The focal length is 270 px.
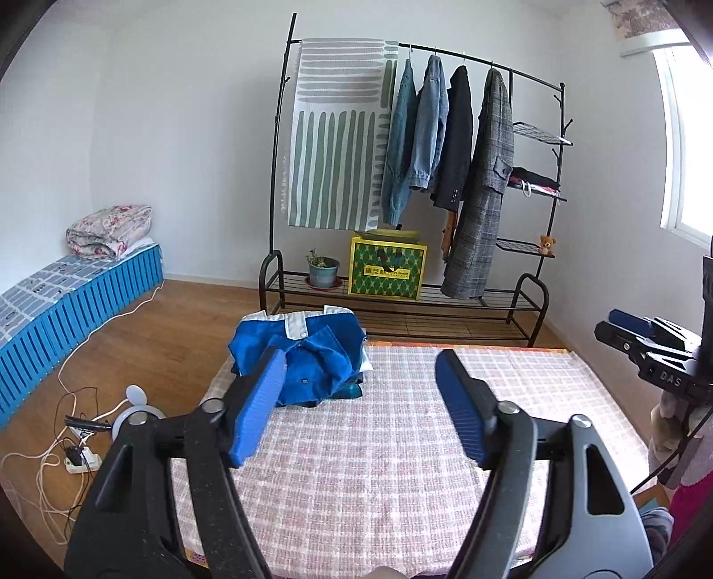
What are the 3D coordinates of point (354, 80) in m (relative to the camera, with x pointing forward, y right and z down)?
(0.962, -0.014, -0.877)

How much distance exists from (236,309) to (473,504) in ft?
5.045

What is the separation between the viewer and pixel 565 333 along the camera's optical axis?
1.391 meters

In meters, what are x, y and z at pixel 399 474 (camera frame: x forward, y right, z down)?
(0.411, 0.076, 0.349)

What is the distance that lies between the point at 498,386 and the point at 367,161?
0.985 m

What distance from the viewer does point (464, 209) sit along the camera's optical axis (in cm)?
103.7

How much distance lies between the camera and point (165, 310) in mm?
1419

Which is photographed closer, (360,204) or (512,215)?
(360,204)

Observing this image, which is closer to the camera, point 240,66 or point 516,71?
point 516,71

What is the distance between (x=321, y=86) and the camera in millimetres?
977

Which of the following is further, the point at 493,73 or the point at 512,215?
the point at 512,215

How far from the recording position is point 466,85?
0.801 m

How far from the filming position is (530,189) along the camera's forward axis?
1037mm

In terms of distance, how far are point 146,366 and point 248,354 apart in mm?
854

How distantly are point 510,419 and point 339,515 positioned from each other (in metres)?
0.437

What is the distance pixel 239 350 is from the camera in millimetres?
580

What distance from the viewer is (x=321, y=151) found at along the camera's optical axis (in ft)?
3.596
